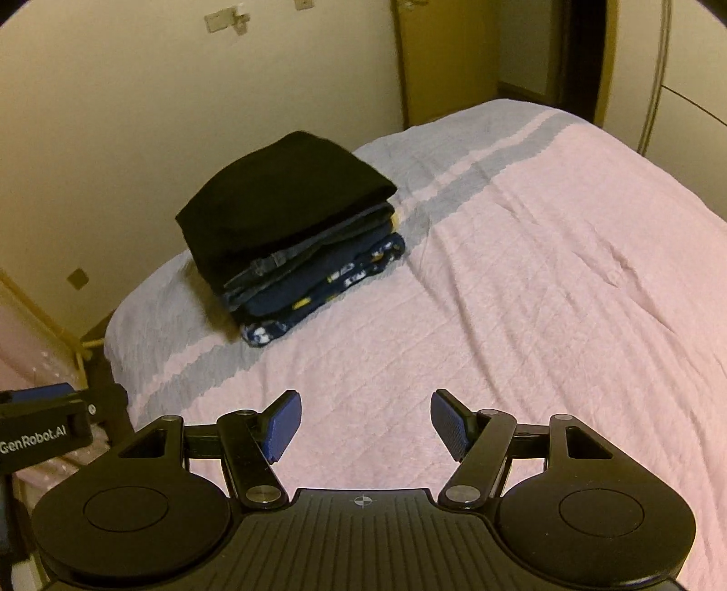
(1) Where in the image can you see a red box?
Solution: Red box not found
(2) Point to the pink bedspread, then give the depth in cm.
Solution: (523, 296), 49.7 centimeters
